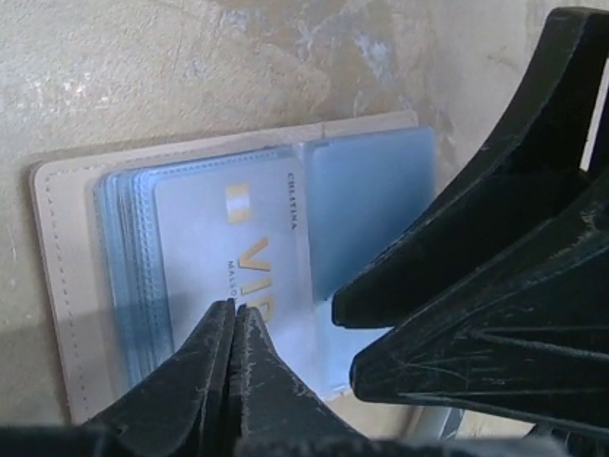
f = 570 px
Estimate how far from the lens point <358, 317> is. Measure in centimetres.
19.0 centimetres
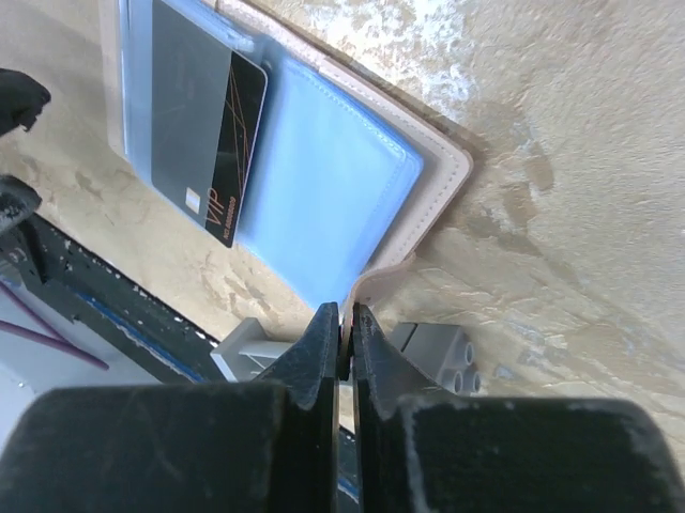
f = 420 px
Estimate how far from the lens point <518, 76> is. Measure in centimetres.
11.2 centimetres
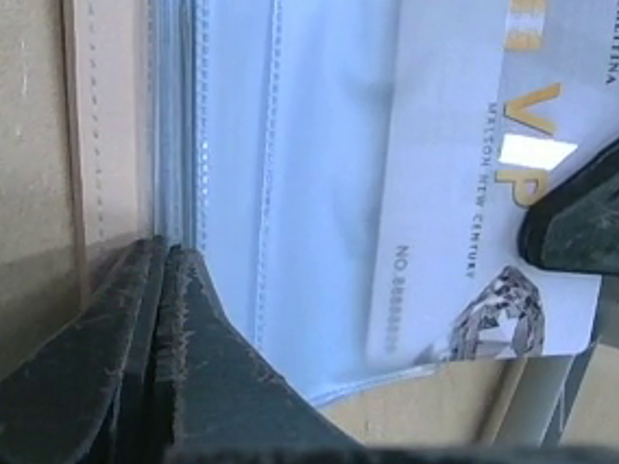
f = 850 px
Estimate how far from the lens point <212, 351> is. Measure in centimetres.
9.6 centimetres
